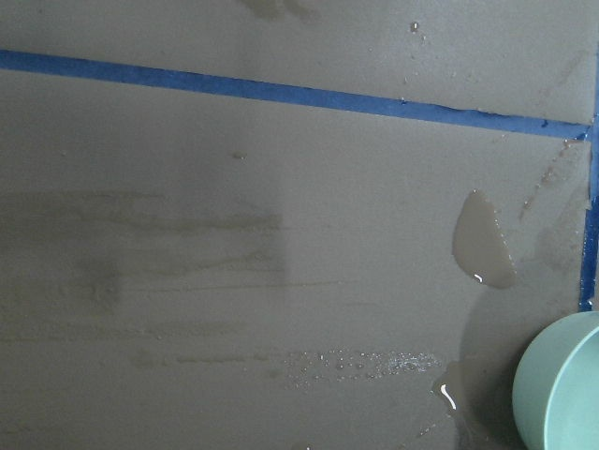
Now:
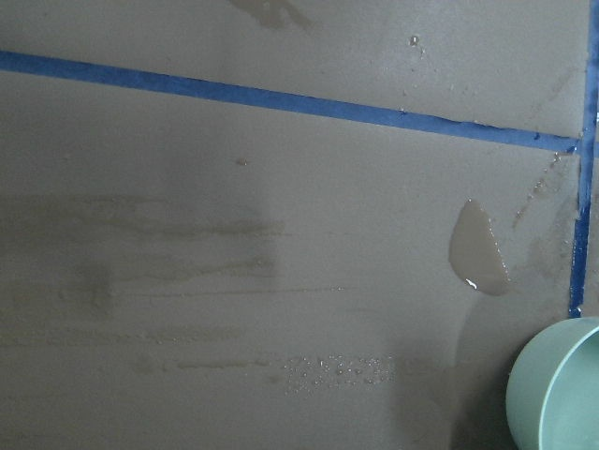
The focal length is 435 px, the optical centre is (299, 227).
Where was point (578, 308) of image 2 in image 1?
[589, 301]
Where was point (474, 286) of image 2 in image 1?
[479, 279]
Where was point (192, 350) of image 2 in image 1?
[191, 344]
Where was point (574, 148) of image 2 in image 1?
[584, 135]
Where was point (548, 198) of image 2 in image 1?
[557, 187]
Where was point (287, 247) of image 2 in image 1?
[286, 241]
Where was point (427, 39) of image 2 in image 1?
[428, 25]
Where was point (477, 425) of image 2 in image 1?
[483, 420]
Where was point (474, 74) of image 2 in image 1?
[478, 60]
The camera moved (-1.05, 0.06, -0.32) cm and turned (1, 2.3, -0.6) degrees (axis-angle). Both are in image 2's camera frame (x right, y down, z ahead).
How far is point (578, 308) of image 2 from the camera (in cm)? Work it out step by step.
Same point in image 1: (589, 301)
Lens distortion: small
Without the rotation = (589, 301) rotated by (-1, -2.3, 0.6) degrees = (564, 310)
Parallax in x = 564 − 578 = -14 px
Pixels from centre = 564 − 299 = 265 px
Depth = (focal length × move right − pixels from centre × move ahead) / parallax = (435 × (-1.05) − 265 × (-0.32)) / (-14) = (-456.75 − (-84.8)) / (-14) = -371.95 / (-14) = 26.6 cm
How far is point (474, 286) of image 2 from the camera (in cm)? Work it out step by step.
Same point in image 1: (479, 279)
Lens distortion: small
Without the rotation = (479, 279) rotated by (-1, -2.3, 0.6) degrees = (459, 288)
Parallax in x = 459 − 474 = -15 px
Pixels from centre = 459 − 299 = 160 px
Depth = (focal length × move right − pixels from centre × move ahead) / parallax = (435 × (-1.05) − 160 × (-0.32)) / (-15) = (-456.75 − (-51.2)) / (-15) = -405.55 / (-15) = 27.0 cm
